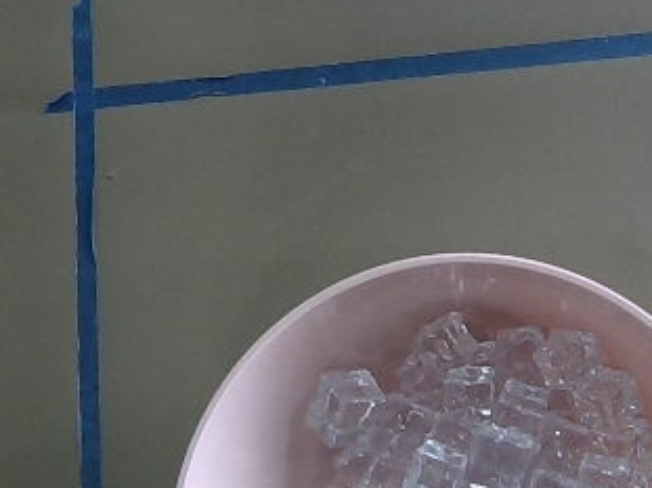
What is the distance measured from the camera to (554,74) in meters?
0.42

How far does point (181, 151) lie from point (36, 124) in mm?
72

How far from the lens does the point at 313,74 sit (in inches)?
17.56

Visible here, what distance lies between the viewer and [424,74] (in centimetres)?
43.3

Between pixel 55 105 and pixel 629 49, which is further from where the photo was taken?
pixel 55 105

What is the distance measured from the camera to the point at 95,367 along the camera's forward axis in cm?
46.0

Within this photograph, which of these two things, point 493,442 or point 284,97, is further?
point 284,97

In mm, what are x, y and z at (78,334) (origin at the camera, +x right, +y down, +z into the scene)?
(-112, 41, 464)

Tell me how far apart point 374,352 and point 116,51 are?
194mm

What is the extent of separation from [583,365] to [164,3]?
257 millimetres

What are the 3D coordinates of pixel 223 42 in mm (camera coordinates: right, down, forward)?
(-47, -93, 458)

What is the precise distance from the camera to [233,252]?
17.66 inches

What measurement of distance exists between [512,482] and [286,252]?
0.15 m

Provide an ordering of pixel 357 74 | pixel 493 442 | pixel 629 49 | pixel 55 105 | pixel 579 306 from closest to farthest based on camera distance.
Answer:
pixel 579 306 < pixel 493 442 < pixel 629 49 < pixel 357 74 < pixel 55 105

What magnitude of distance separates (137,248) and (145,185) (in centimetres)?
2.9

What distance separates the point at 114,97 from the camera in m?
0.47

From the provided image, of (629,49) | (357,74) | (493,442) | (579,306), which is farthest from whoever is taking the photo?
(357,74)

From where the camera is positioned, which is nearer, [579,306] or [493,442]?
[579,306]

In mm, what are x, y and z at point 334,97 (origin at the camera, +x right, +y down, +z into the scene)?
(4, -67, 443)

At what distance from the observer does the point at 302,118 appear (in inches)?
17.54

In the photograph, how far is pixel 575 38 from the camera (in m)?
0.42

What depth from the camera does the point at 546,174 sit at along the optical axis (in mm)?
416

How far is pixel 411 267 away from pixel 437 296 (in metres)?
0.04
